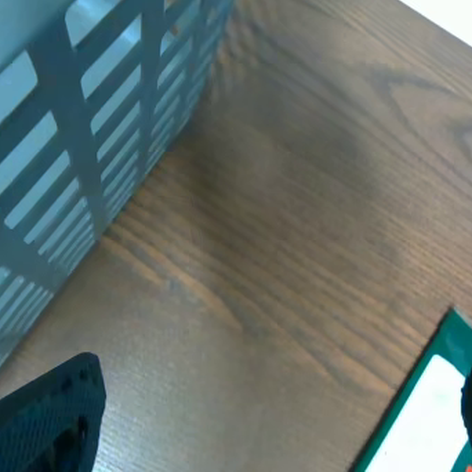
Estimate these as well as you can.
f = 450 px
Q: For a straight-on approach to the green packet, what lateral and vertical repositioning does the gripper need first?
A: Right 10.2 cm, down 20.8 cm
Q: Forward gap along the gripper's pointing direction between gripper tips and the green packet?
A: Roughly 15.2 cm
